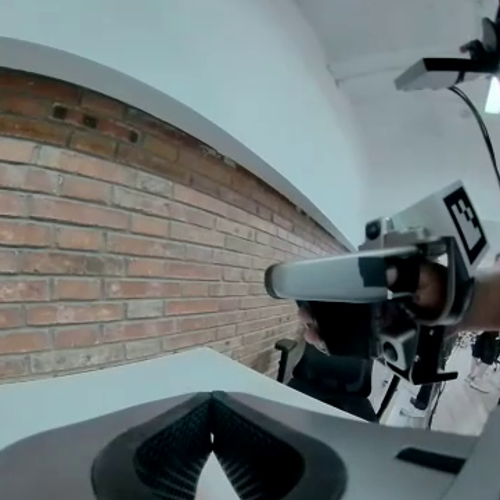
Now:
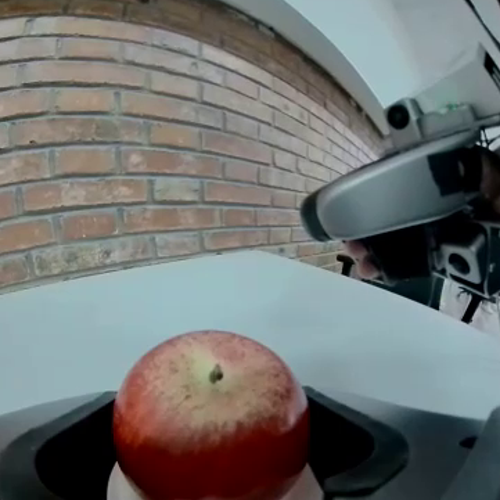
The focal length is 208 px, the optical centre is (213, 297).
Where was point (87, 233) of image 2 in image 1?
[75, 343]
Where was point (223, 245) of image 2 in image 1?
[178, 346]
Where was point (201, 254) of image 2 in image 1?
[161, 354]
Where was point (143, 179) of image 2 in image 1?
[119, 303]
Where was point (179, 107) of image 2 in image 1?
[151, 244]
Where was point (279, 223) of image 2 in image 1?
[225, 323]
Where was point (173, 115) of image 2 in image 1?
[146, 251]
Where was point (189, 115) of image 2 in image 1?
[158, 251]
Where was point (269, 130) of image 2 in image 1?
[220, 253]
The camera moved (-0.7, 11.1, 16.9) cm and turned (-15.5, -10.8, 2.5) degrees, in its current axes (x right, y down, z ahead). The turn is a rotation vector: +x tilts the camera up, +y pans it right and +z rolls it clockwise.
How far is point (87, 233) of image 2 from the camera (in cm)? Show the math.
Match in image 1: (75, 343)
Lens distortion: too large to triangulate
Estimated depth ≈ 34.3 cm
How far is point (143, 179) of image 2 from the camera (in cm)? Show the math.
Match in image 1: (119, 303)
Lens distortion: too large to triangulate
Estimated depth ≈ 36.3 cm
